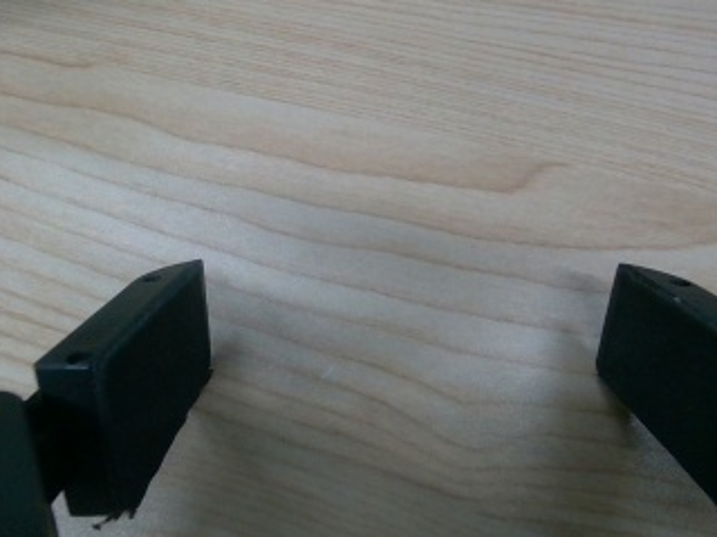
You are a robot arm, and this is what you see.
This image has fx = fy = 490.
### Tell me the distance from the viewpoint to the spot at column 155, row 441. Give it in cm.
7.1

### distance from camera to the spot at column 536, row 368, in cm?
10.1

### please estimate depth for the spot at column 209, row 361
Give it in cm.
10.0

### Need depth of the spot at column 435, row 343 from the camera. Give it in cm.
10.3

